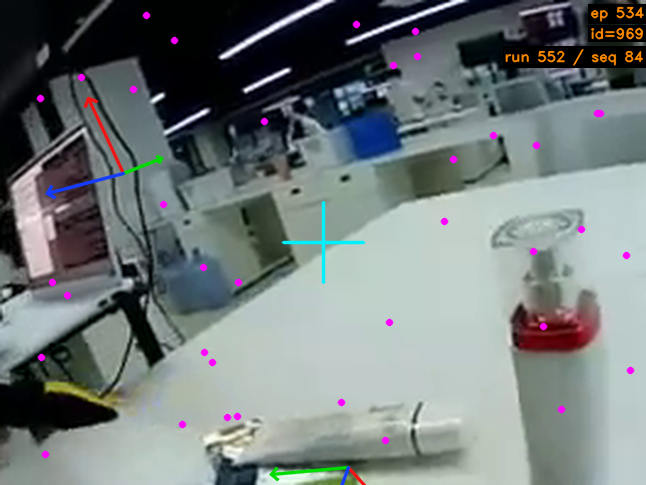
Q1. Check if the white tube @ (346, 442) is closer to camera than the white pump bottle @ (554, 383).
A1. No.

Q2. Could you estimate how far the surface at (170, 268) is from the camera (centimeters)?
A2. 380.0 cm.

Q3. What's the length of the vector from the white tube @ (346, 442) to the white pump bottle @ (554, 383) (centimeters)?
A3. 19.2 cm.

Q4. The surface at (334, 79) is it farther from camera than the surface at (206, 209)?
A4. Yes.

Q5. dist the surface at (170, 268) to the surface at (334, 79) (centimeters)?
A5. 301.2 cm.

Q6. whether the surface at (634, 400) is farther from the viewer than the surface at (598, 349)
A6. Yes.

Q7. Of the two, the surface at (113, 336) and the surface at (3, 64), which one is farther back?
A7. The surface at (113, 336).

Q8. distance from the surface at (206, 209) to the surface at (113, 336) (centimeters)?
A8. 177.0 cm.

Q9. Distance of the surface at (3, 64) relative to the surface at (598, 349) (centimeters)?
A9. 68.7 cm.

